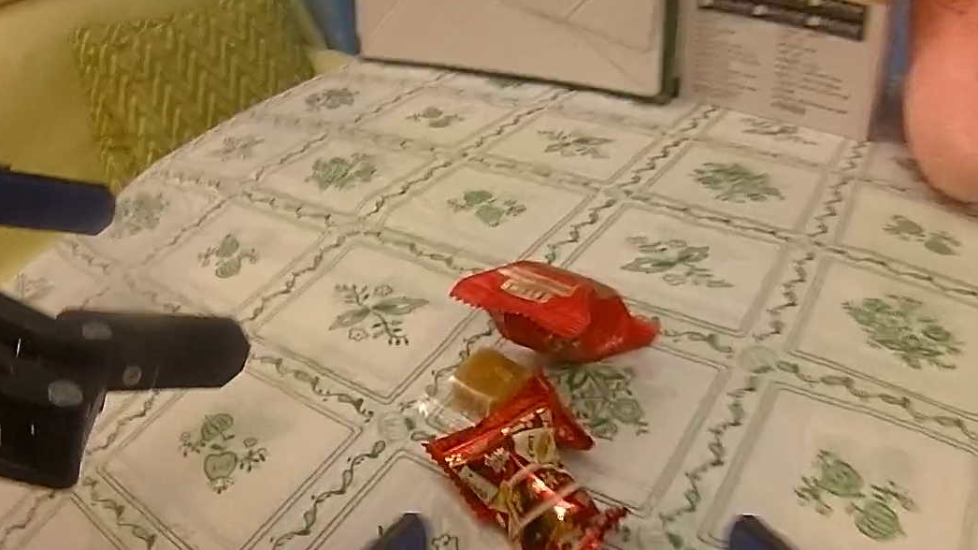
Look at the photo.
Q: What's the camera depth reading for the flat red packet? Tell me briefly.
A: Around 0.227 m.
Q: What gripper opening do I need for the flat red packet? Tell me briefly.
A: About 0.029 m across.
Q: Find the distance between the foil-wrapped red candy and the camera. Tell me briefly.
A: 0.199 m from the camera.
